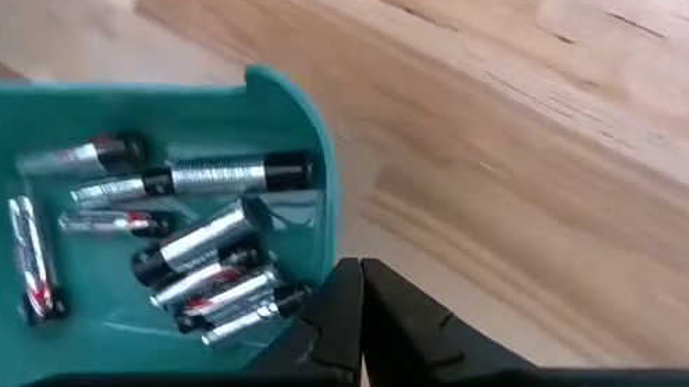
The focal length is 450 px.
Query: dist the point at column 284, row 249 to the silvery batteries at column 209, row 247?
(A) 39 millimeters
(B) 26 millimeters
Result: (B)
Query: Q: distance between the point at column 569, row 22 and the point at column 480, row 7?
(A) 15 millimeters
(B) 8 millimeters
(C) 29 millimeters
Result: (C)
Query: Measure how far the point at column 656, row 206 and the point at column 117, row 319 are from each other.
(A) 37 millimeters
(B) 191 millimeters
(C) 110 millimeters
(D) 64 millimeters
Result: (B)
Query: What's the z-distance of the silvery batteries at column 209, row 247 from the camera?
(A) 274 millimeters
(B) 156 millimeters
(C) 484 millimeters
Result: (B)
